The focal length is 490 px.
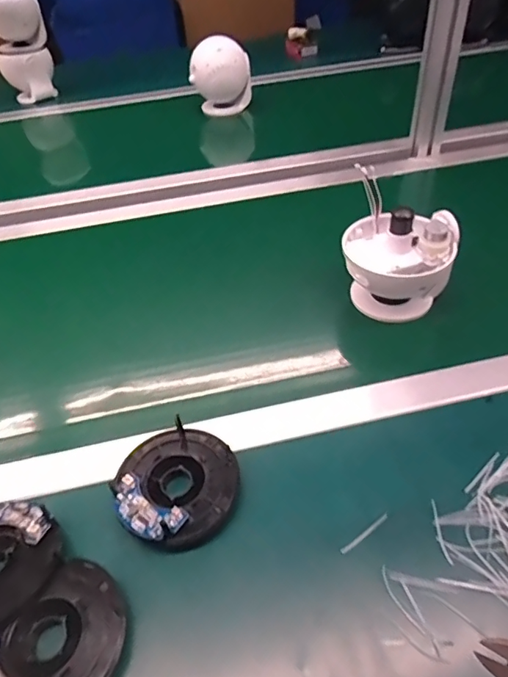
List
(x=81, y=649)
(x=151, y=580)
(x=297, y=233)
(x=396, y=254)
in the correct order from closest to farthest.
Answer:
(x=81, y=649) → (x=151, y=580) → (x=396, y=254) → (x=297, y=233)

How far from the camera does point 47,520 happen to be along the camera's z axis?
15.02 inches

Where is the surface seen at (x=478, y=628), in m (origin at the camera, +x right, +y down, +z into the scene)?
(0.152, 0.197, 0.333)

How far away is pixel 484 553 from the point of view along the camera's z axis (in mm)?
365

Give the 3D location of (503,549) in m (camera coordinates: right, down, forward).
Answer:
(0.187, 0.158, 0.367)

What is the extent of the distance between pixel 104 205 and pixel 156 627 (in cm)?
62.6

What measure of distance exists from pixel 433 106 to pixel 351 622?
2.485ft

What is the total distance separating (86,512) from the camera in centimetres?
40.5

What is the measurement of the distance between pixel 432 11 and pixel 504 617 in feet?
2.485

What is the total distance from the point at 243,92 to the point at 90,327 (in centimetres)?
58.4

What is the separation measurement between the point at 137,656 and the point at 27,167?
1.548 meters

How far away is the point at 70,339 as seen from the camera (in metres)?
0.819

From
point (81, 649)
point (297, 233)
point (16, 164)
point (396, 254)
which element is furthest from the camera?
point (16, 164)

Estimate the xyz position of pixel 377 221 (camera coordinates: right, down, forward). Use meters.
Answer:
(0.144, -0.136, 0.569)

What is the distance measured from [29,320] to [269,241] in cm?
40.8

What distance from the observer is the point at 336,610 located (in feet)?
1.151

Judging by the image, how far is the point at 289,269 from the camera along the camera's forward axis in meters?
0.827

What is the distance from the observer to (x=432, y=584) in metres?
0.353

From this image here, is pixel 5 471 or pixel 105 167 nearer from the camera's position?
pixel 5 471

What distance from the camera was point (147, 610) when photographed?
1.164 ft

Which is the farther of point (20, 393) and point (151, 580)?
point (20, 393)

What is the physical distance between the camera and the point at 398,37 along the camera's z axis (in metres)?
1.220

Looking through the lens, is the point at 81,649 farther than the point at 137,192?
No
